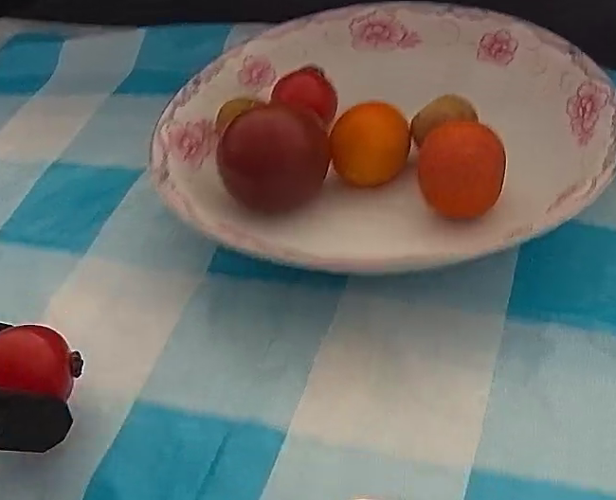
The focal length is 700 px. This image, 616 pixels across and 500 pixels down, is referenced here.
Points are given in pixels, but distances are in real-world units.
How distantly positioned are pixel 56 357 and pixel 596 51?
281mm

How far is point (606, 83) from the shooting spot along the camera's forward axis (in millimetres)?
261

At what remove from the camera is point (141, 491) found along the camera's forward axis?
0.654 feet

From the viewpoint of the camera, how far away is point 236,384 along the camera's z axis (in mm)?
224

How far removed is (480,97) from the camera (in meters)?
0.306

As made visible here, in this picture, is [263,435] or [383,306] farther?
[383,306]

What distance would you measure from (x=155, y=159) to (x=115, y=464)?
0.384ft

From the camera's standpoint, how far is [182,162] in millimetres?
277

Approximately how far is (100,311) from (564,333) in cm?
16.7

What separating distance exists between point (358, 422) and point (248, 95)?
174mm

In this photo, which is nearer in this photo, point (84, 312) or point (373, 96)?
point (84, 312)

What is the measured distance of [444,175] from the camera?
23.9 centimetres

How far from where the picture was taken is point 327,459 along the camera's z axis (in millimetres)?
198

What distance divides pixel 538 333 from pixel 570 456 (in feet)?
0.154

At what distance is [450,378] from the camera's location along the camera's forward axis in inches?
8.36

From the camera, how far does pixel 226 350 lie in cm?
23.5

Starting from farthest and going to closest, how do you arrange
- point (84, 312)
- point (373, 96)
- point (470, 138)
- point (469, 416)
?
point (373, 96) > point (84, 312) > point (470, 138) > point (469, 416)

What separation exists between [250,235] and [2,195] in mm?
148

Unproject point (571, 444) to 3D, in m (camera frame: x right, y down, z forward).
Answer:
(0.077, 0.055, 0.188)

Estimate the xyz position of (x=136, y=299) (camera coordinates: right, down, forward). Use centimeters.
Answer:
(-6.4, 1.7, 25.9)

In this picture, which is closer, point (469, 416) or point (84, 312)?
point (469, 416)

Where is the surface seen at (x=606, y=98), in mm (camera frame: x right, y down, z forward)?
(115, -64, 256)

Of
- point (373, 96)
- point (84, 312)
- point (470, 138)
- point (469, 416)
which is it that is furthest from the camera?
point (373, 96)
